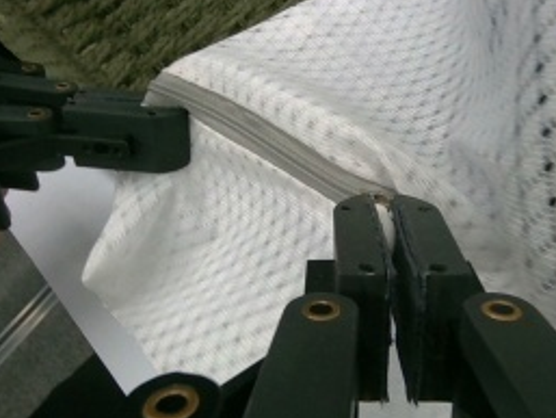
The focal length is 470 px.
Prompt: Please report the distance between the lens and the zipper at [262, 141].
Response: Approximately 15 cm.

Prompt: What's the straight distance from the zipper at [262, 141] over to pixel [392, 120]?
Response: Approximately 4 cm.

Prompt: how far is it pixel [176, 94] to pixel [267, 323]
Response: Approximately 8 cm.

Prompt: How far into the scene is pixel [219, 297], counting from the camera?
Response: Approximately 17 cm.

Prompt: What distance separates pixel [83, 40] from the camera?
Response: Approximately 24 cm.

